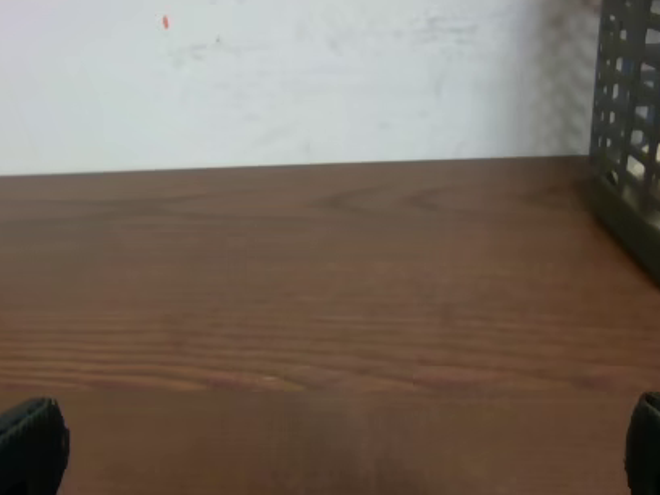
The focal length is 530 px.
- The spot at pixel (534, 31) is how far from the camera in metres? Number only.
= 0.540
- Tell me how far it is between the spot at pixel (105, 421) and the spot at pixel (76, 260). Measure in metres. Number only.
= 0.207
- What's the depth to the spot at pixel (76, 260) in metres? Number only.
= 0.465
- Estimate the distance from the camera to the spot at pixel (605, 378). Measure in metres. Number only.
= 0.319
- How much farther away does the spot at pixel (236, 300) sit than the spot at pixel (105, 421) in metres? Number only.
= 0.096
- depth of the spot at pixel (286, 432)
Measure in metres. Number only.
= 0.294
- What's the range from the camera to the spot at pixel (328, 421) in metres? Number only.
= 0.300
